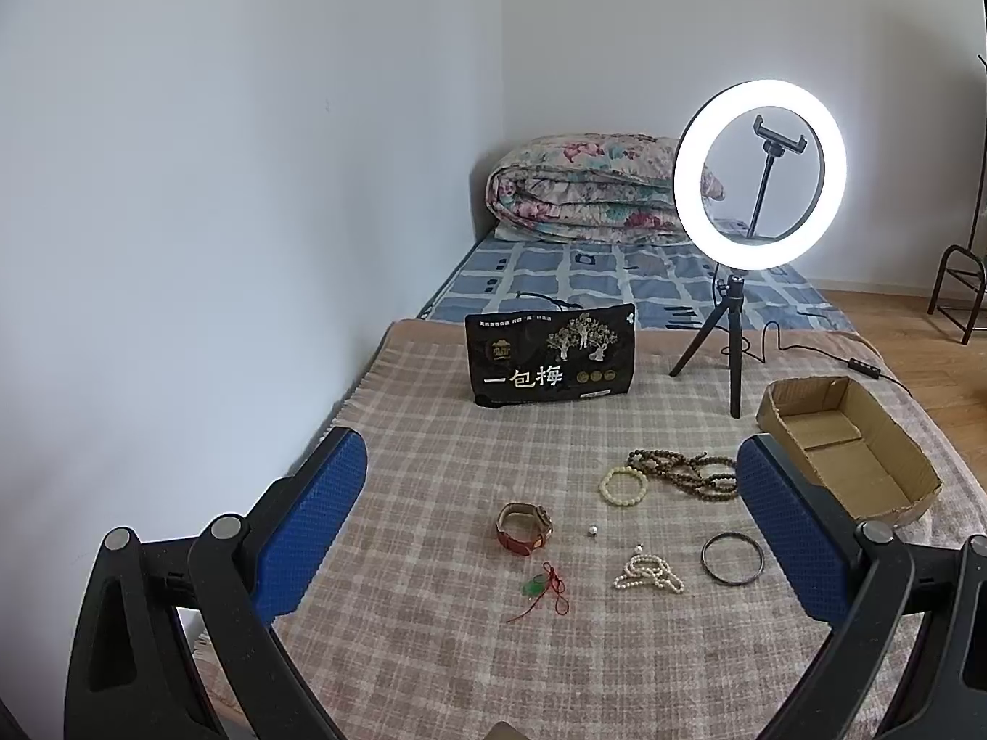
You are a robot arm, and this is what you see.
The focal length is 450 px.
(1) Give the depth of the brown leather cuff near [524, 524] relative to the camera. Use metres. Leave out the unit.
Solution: 0.450
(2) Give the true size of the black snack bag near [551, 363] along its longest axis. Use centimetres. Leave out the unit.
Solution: 24.1
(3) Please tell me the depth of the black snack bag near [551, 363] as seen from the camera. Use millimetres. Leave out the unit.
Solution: 634
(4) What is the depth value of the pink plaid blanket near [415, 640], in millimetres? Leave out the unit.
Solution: 315
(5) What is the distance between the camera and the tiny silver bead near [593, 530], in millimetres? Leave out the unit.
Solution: 438
